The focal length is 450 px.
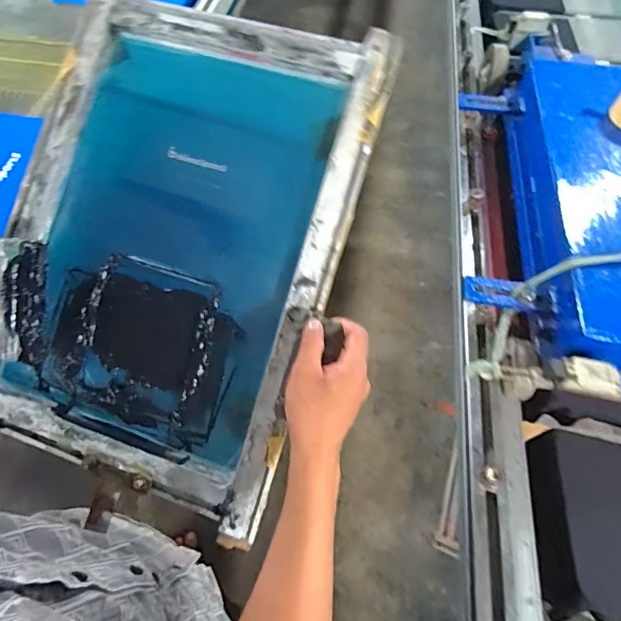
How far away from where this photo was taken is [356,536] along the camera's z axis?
1.360 meters

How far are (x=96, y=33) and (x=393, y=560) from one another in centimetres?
137.3

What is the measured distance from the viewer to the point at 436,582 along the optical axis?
4.270 feet

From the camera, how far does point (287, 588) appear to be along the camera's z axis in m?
0.386

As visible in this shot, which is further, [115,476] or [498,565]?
[498,565]

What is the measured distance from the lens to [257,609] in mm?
383

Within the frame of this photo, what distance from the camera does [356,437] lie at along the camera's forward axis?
148.2 cm

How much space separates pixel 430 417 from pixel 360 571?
1.489ft

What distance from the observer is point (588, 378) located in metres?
0.579

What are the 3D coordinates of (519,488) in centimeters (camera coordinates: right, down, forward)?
(26.8, 22.0, 65.6)

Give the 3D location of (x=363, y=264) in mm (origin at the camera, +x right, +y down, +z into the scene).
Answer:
(201, -201, 1791)

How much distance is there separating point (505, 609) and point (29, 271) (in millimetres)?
648

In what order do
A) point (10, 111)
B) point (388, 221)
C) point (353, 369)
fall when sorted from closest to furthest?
point (353, 369) < point (10, 111) < point (388, 221)

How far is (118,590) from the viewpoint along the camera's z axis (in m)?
0.380

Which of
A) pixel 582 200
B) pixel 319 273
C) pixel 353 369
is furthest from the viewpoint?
pixel 582 200

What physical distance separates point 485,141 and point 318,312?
66.1cm

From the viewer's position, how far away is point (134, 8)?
0.508 meters

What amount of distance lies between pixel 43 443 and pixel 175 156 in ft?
1.237

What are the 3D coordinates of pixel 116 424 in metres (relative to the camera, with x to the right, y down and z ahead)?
(-0.238, 0.132, 0.567)

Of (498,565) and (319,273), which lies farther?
(498,565)

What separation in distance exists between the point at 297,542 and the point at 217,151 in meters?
0.416

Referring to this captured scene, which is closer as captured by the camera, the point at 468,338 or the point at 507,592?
the point at 507,592

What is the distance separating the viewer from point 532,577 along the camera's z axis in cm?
61.6
